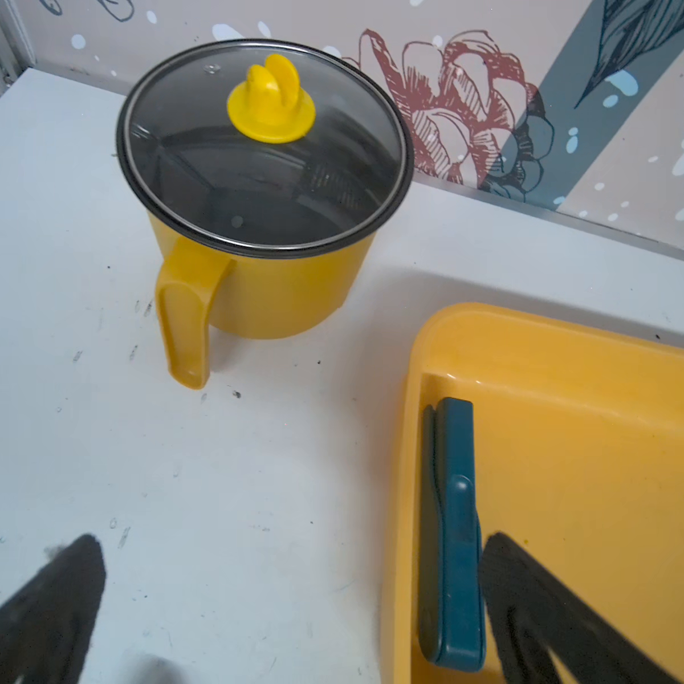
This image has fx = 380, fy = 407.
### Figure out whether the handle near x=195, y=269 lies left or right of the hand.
Left.

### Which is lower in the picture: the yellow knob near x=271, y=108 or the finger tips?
In the picture, the finger tips appear lower than the yellow knob near x=271, y=108.

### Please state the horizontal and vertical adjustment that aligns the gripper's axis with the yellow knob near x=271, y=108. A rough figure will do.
Left 1 centimeter; up 10 centimeters.

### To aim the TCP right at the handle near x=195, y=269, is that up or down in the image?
Up.

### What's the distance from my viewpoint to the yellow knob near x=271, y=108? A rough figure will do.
20 centimeters.

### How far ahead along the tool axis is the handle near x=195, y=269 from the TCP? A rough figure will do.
12 centimeters.

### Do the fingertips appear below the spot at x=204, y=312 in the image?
Yes.

